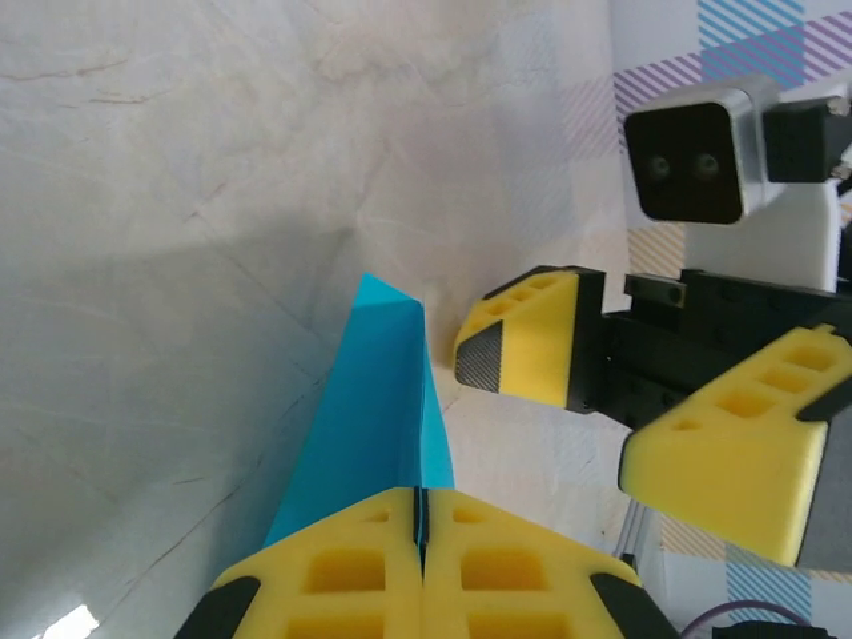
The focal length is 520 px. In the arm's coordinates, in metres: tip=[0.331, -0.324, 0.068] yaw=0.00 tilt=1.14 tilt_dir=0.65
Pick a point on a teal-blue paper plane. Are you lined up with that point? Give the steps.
Teal-blue paper plane: pixel (366, 400)
Spot straight below the gripper: (300, 502)
Offset right in the image ≈ 0.010 m
Offset up in the image ≈ 0.021 m
Image right, in the arm's axes = (cos(yaw), sin(yaw)) = (cos(0.00), sin(0.00)) = (1.000, 0.000)
Image up, in the arm's axes = (-sin(yaw), cos(yaw)) = (0.000, 1.000)
Move = offset right × image right + offset up × image up = 0.010 × (1.000, 0.000) + 0.021 × (0.000, 1.000) = (0.010, 0.021) m
Goal = tip + move = (0.331, -0.324) + (0.010, 0.021) = (0.341, -0.303) m
Distance to move = √(0.010² + 0.021²) = 0.023 m
Lined up (within 0.02 m)? 0.023 ≥ 0.02, so no
